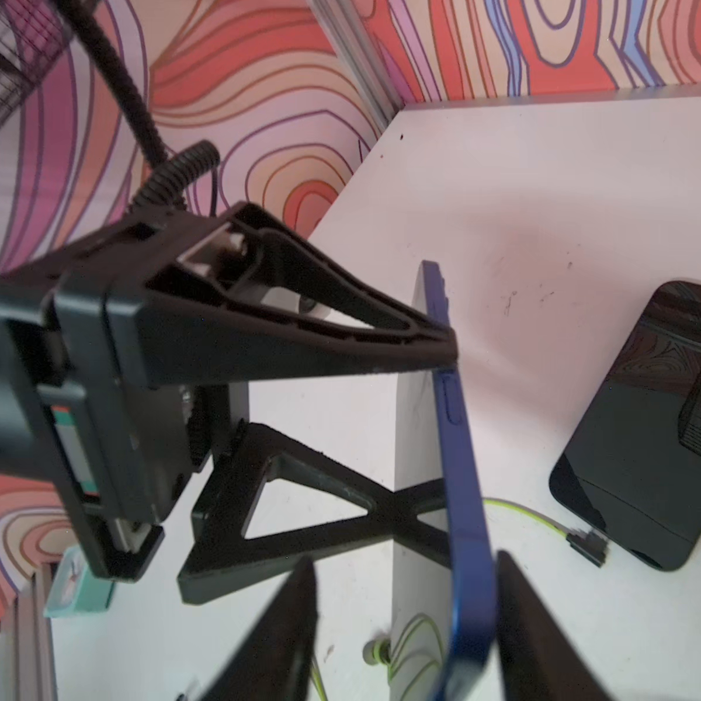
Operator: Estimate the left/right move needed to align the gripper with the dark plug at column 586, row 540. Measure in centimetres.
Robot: 9.6 cm right
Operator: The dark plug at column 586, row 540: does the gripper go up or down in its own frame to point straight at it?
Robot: down
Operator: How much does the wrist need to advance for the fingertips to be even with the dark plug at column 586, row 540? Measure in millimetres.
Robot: 85 mm
